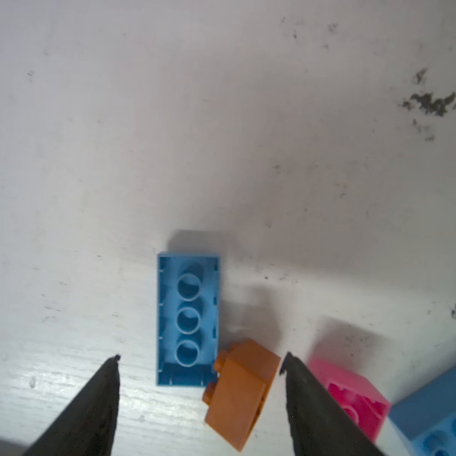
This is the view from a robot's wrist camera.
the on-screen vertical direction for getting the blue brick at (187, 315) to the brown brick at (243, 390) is down
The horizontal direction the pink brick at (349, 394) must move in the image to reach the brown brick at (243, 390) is left.
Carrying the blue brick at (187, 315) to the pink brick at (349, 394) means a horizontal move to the right in the frame.
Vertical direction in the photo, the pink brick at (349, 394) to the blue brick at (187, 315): up.
